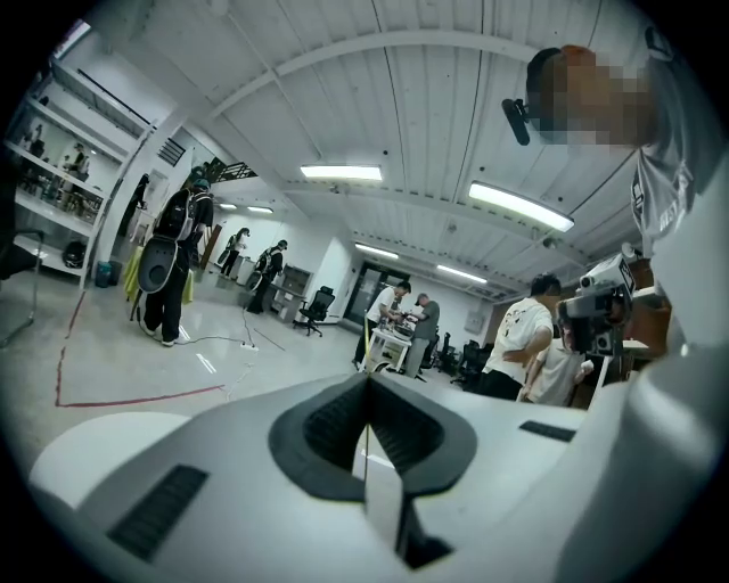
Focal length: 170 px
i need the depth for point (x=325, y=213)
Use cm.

381.0 cm

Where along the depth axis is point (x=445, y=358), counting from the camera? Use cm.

433.1 cm

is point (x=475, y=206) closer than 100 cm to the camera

no

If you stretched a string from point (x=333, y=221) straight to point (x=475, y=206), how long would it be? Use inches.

113.4 in

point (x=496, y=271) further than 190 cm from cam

yes

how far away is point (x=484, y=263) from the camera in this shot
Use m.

3.332 m

